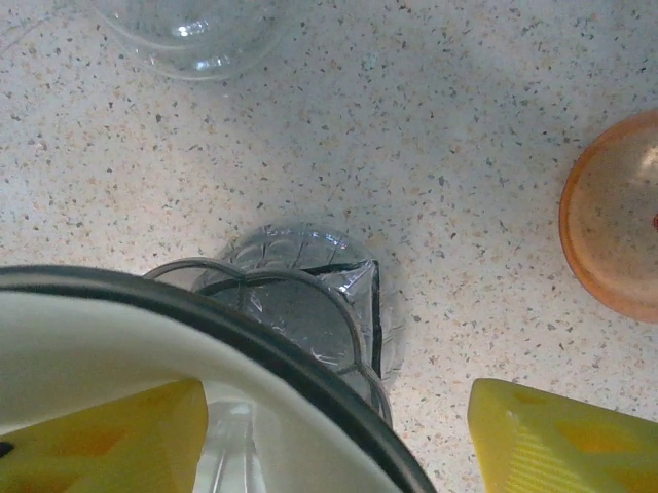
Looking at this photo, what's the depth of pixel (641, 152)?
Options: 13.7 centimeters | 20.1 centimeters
20.1 centimeters
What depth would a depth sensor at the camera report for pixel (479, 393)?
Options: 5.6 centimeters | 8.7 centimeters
8.7 centimeters
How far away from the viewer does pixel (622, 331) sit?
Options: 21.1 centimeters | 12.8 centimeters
21.1 centimeters
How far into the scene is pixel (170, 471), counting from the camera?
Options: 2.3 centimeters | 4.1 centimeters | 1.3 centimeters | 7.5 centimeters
7.5 centimeters
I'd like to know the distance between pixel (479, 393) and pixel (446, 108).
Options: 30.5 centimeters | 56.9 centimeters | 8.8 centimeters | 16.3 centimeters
16.3 centimeters
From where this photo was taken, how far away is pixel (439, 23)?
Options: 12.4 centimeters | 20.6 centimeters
20.6 centimeters
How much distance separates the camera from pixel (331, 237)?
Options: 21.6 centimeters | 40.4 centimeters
21.6 centimeters
